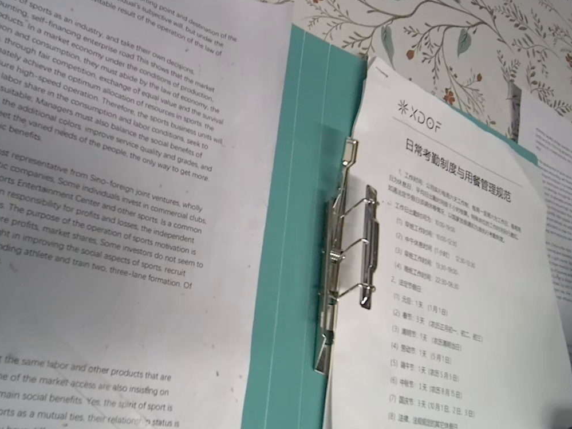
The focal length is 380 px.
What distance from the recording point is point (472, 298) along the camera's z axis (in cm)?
30.5

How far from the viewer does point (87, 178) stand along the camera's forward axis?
0.17 metres

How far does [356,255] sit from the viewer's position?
0.23m

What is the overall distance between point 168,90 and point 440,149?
211 millimetres

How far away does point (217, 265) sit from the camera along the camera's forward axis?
0.20 m

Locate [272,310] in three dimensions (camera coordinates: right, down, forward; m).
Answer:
(-0.009, 0.050, 0.212)

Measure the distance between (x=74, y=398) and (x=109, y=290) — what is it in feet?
0.15

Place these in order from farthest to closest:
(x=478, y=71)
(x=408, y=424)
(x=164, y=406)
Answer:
(x=478, y=71)
(x=408, y=424)
(x=164, y=406)

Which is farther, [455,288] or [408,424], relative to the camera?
[455,288]

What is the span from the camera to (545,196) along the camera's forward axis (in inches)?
15.61

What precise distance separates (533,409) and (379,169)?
213 millimetres

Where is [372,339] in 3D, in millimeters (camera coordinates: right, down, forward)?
(51, 73, 243)

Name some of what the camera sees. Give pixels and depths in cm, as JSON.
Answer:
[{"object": "small metal clip", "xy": [370, 248], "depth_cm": 23.3}]

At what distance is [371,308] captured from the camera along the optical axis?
0.813 ft

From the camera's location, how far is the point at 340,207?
9.66 inches

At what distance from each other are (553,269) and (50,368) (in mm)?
404

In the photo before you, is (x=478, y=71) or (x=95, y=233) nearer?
(x=95, y=233)

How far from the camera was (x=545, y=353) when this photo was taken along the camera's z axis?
341mm
